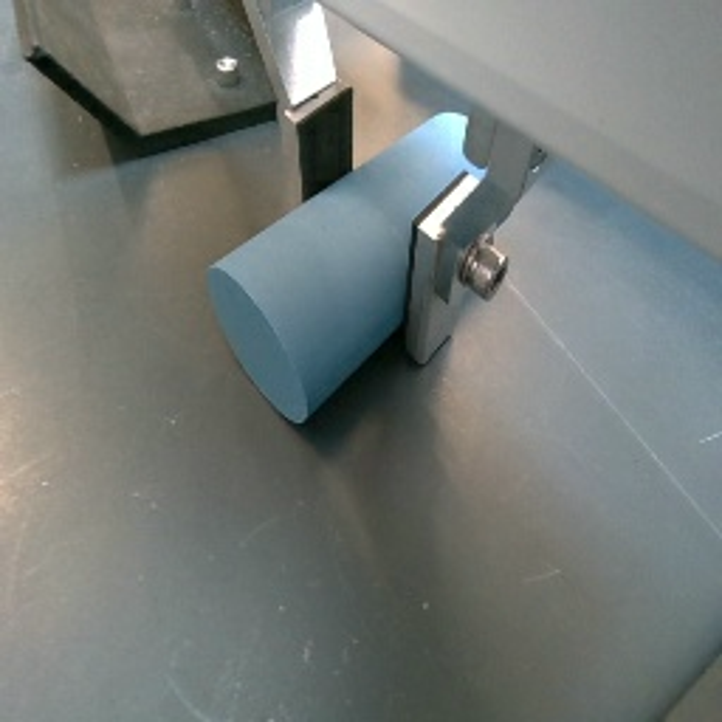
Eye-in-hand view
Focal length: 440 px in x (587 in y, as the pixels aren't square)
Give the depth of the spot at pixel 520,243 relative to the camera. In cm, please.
17.1
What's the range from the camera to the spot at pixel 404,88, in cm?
22.8
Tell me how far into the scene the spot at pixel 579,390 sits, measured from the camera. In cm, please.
13.7
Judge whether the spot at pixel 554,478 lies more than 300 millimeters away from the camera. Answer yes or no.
no
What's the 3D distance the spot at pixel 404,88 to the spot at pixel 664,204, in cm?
19.1
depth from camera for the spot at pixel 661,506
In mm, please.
119
